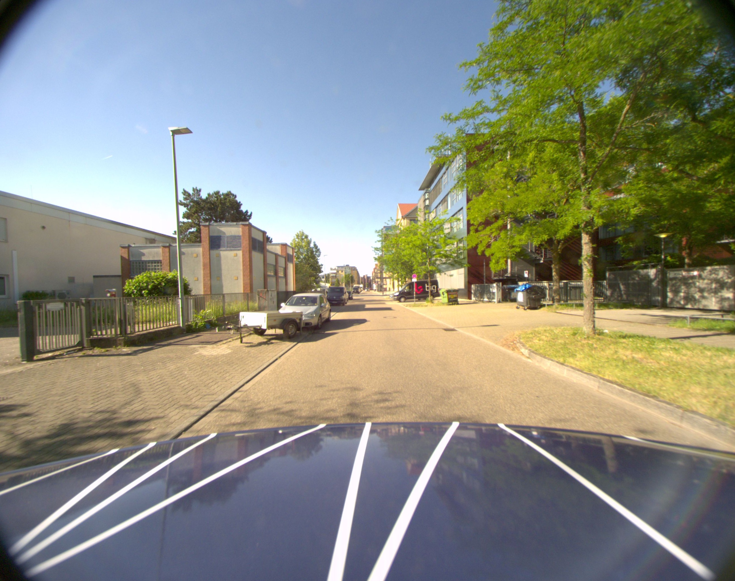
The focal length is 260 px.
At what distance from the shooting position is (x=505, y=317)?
44.0 ft

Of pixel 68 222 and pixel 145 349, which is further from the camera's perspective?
pixel 68 222

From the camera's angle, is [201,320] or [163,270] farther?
[163,270]

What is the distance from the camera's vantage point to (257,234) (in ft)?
63.3

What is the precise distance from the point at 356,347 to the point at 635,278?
1831cm

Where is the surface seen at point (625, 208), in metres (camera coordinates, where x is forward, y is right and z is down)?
(11.43, 11.36, -3.76)

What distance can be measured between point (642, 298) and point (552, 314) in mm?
6399

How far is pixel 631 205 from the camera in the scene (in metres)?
11.4

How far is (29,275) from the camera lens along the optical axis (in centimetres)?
1774

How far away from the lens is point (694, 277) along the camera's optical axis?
12.7 meters

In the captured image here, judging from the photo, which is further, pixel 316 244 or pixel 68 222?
pixel 316 244

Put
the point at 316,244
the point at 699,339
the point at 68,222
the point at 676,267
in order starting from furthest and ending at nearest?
the point at 316,244 > the point at 68,222 > the point at 676,267 > the point at 699,339

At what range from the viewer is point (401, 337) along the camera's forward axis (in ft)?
29.0

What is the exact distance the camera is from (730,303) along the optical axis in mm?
11538

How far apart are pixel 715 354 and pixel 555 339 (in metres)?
2.68

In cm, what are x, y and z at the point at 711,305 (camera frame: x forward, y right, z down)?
(1222, 1622, 58)

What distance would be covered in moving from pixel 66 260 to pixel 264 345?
23.7 metres

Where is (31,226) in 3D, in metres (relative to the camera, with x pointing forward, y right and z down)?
(17.93, -23.43, -4.65)

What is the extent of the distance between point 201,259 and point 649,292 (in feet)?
91.0

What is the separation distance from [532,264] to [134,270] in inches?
1297

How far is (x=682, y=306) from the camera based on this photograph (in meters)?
13.3

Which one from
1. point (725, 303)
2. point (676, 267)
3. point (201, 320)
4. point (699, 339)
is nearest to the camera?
point (699, 339)

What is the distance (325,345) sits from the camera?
800cm
